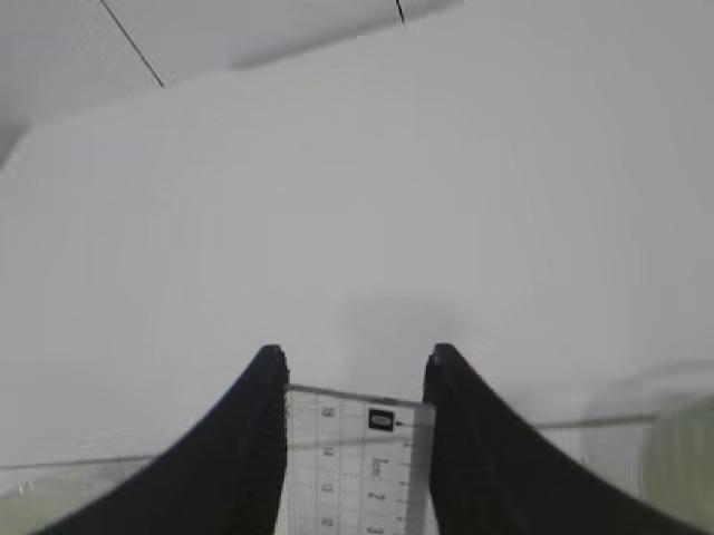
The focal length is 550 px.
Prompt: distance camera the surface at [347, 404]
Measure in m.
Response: 0.113

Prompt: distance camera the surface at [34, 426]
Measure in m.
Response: 0.516

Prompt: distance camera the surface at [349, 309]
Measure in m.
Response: 0.474

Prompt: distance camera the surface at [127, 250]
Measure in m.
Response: 0.628

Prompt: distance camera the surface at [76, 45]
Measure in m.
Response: 0.764

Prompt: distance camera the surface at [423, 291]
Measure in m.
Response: 0.459

